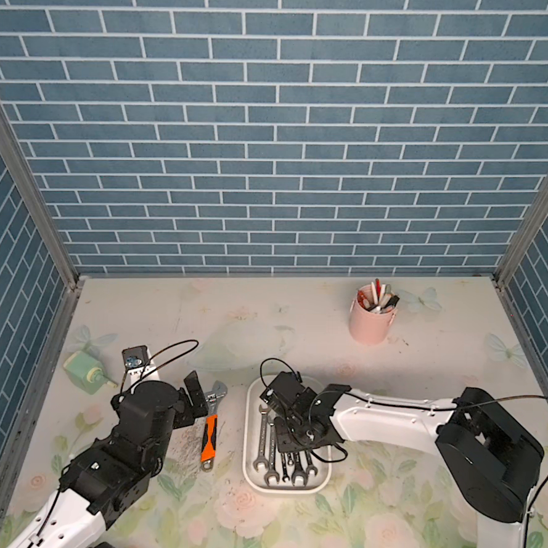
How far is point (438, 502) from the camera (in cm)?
86.0
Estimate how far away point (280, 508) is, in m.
0.852
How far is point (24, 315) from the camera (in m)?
1.041
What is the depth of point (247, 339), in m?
1.106
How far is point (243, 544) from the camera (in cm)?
81.0
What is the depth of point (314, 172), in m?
1.024
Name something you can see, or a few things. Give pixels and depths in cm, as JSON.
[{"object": "pink pen cup", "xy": [368, 325], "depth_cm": 103.6}]
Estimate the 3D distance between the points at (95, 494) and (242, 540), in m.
0.382
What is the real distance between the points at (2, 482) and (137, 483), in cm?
56.1
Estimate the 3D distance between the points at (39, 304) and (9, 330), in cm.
14.5
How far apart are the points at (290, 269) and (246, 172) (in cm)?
31.7
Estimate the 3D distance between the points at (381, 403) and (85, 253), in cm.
93.1
